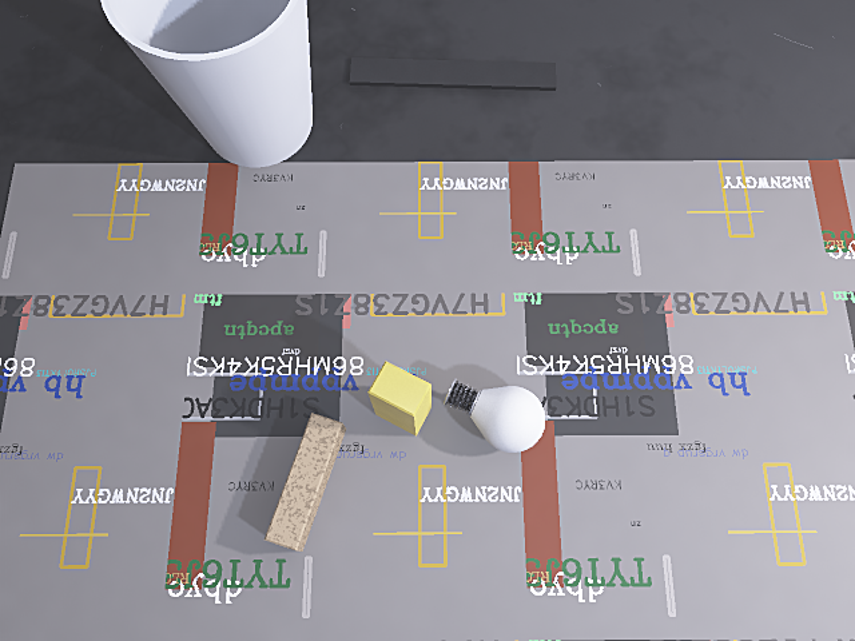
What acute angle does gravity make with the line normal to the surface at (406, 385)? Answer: 0°
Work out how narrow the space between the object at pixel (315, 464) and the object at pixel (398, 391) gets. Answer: 0.016 m
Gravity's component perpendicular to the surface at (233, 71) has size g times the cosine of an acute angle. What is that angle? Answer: 83°
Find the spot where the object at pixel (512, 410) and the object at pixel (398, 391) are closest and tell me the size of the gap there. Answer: 0.006 m
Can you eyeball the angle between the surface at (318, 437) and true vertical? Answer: 90°
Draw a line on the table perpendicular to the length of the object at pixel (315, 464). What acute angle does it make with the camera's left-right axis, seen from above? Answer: 18°
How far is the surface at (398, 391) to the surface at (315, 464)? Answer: 0.058 m
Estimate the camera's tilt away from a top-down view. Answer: 18°
